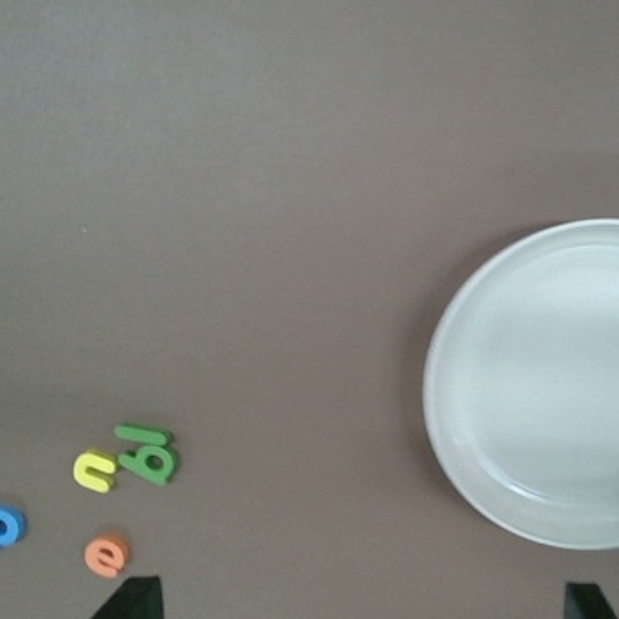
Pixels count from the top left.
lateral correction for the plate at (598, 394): Right.
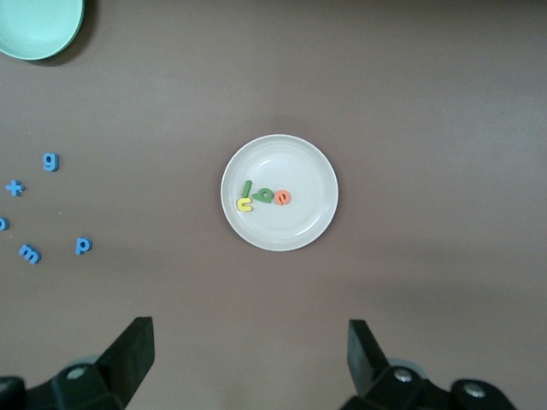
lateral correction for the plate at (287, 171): Right.
